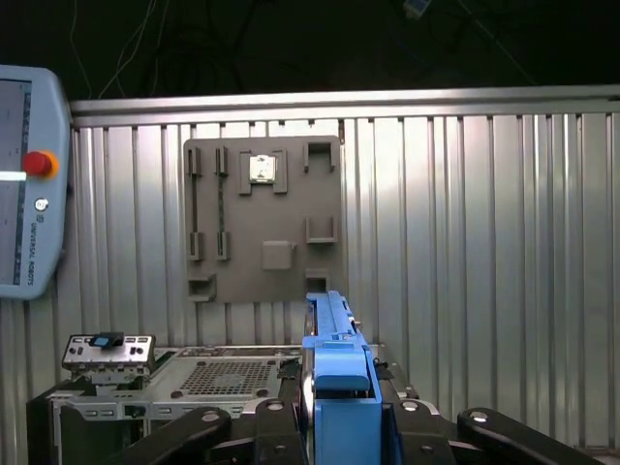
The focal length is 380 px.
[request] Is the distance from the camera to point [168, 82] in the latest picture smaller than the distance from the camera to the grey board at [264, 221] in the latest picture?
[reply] No
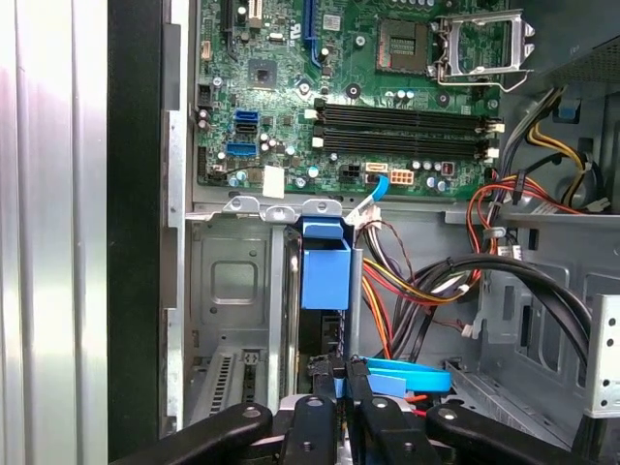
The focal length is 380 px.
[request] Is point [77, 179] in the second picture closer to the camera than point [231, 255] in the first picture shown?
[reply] Yes
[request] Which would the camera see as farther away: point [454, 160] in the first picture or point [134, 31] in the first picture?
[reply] point [134, 31] in the first picture
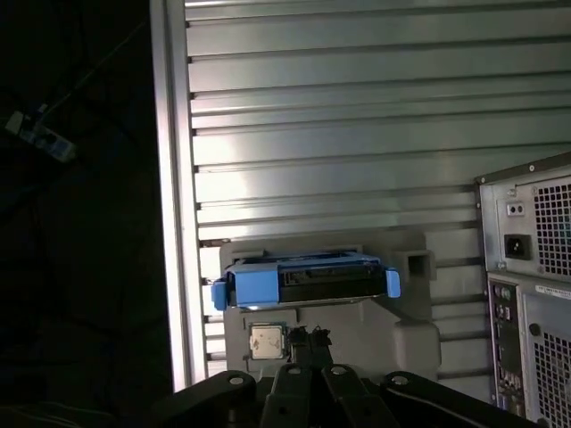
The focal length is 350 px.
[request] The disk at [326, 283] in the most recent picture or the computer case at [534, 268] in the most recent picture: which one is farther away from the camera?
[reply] computer case
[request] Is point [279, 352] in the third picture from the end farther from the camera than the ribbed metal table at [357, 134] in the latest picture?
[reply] Yes
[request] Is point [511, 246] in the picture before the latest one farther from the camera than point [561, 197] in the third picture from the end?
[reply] No
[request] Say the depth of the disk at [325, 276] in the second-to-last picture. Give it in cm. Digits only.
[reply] 16.7
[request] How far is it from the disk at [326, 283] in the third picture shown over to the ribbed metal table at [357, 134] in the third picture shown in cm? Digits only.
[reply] 21.4
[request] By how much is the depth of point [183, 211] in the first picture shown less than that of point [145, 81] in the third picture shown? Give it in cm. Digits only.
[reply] 70.2
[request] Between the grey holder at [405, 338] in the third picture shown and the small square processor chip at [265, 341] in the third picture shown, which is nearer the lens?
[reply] grey holder
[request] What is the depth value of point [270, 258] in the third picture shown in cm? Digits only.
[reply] 35.9
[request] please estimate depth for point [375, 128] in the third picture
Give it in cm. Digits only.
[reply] 38.3
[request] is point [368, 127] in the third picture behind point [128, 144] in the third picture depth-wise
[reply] No
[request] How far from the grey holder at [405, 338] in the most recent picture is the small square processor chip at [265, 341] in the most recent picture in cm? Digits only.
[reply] 16.3
